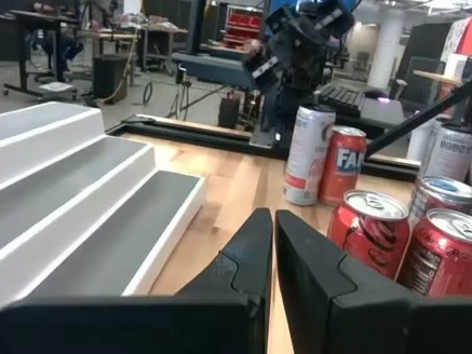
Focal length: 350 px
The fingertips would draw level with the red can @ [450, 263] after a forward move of 12.4 centimetres.
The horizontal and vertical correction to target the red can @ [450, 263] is 14.7 centimetres right and 10.5 centimetres down.
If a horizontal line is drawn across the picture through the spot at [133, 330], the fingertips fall above it.
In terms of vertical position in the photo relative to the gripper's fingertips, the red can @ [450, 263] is further down.
